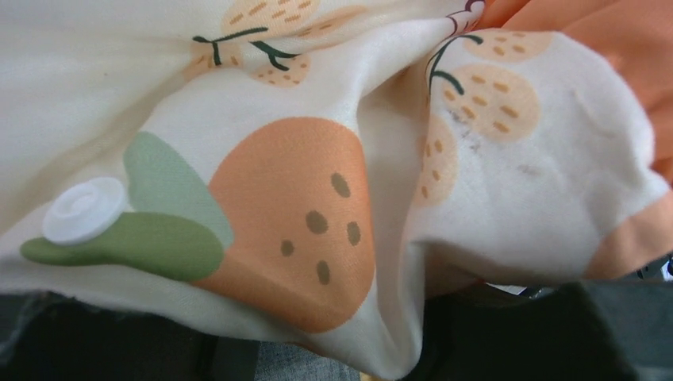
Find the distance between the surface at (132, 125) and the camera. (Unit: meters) 0.068 m
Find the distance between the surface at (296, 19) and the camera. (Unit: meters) 0.066 m
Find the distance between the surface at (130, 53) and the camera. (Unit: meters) 0.066 m
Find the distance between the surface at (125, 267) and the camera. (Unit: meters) 0.052 m
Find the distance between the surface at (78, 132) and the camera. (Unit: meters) 0.067 m
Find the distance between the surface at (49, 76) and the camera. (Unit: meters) 0.064 m
